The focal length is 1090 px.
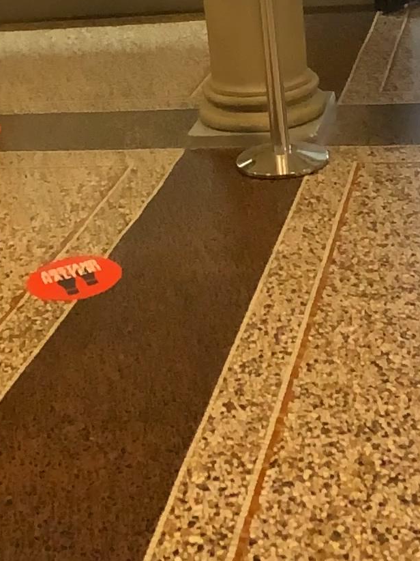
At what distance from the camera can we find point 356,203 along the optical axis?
3.67 metres

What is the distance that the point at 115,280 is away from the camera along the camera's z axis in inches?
131

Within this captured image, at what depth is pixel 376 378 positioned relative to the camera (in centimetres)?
271

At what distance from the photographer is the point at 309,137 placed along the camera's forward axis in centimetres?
420

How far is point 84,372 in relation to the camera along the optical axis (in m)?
2.87

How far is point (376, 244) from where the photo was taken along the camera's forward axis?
338cm

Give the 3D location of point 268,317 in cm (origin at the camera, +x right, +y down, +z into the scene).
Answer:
(16, 10, 304)

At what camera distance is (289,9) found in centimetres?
395

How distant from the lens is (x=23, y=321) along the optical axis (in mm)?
3156

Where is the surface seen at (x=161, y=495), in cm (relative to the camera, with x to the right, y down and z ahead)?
(-10, 45, 239)

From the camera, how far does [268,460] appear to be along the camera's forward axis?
8.09ft

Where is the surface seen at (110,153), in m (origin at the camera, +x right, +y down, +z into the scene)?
(-0.40, -0.52, 4.38)
